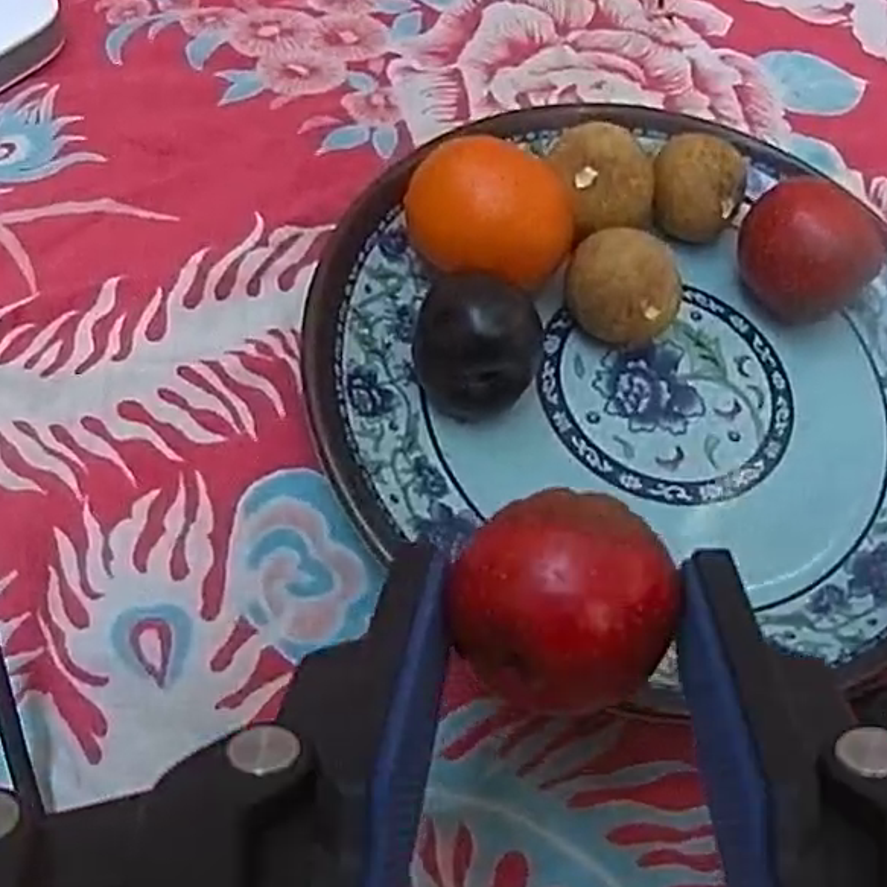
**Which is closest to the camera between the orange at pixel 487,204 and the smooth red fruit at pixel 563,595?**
The smooth red fruit, I think.

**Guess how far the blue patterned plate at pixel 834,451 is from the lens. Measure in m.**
Roughly 0.194 m from the viewpoint.

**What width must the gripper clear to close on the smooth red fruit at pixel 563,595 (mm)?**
Around 28 mm across.

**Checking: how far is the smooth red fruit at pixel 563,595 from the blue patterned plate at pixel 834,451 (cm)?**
About 10.6 cm, straight-line.

